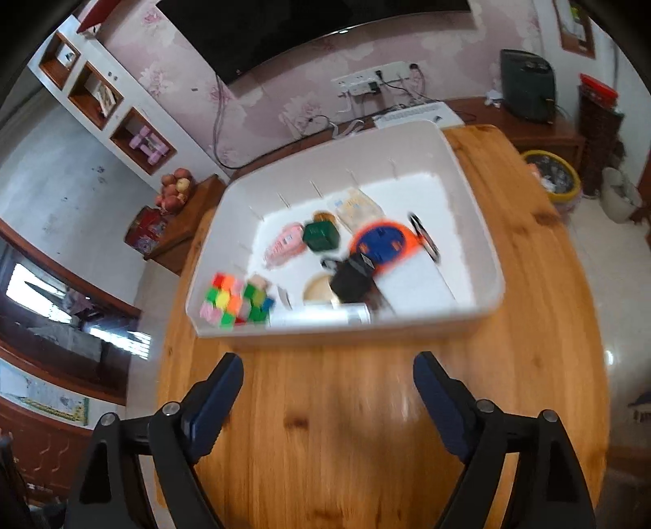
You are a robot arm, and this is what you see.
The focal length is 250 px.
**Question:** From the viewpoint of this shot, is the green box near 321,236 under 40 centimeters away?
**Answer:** Yes

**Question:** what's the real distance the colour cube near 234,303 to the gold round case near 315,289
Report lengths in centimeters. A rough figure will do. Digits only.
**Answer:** 9

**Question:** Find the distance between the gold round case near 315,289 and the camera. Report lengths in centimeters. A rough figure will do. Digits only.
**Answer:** 28

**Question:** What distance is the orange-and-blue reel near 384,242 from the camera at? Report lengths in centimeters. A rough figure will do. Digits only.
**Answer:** 24

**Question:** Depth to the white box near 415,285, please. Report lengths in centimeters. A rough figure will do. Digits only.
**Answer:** 20

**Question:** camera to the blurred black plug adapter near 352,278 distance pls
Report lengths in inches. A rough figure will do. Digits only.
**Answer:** 8

